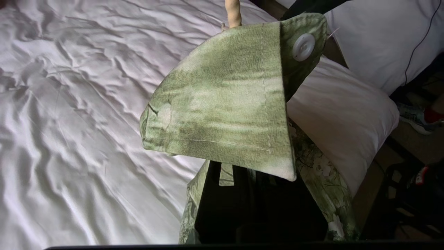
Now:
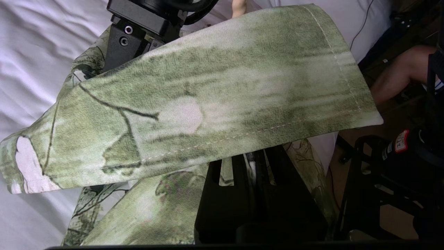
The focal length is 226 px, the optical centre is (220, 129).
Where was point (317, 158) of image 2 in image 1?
[344, 183]
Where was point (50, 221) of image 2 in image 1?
[176, 218]
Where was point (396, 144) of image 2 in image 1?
[417, 177]
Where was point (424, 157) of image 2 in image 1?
[437, 191]
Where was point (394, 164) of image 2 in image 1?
[414, 193]
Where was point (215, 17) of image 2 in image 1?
hidden
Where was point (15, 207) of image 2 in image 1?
[161, 210]
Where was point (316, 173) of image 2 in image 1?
[342, 196]
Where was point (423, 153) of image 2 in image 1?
[436, 188]
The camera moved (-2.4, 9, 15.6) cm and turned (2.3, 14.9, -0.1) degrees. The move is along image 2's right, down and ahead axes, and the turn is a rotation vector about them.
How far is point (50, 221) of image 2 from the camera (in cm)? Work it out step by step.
Same point in image 1: (176, 218)
Lens distortion: small
With the camera's turn undone = (176, 218) rotated by (-2.3, -14.9, 0.1) degrees = (109, 237)
Parallax in x = 109 - 50 = 59 px
Pixels from centre = 109 - 220 = -111 px
Depth = (focal length * move right - pixels from centre * move ahead) / parallax = (226 * (-2.4) - (-111) * 15.6) / 59 = (-542.4 - (-1731.6)) / 59 = 1189.2 / 59 = 20.2 cm
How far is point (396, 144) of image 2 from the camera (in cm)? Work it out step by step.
Same point in image 1: (417, 177)
Lens distortion: small
With the camera's turn undone = (417, 177) rotated by (-2.3, -14.9, 0.1) degrees = (332, 178)
Parallax in x = 332 - 396 = -64 px
Pixels from centre = 332 - 220 = 112 px
Depth = (focal length * move right - pixels from centre * move ahead) / parallax = (226 * (-2.4) - 112 * 15.6) / (-64) = (-542.4 - 1747.2) / (-64) = -2289.6 / (-64) = 35.8 cm
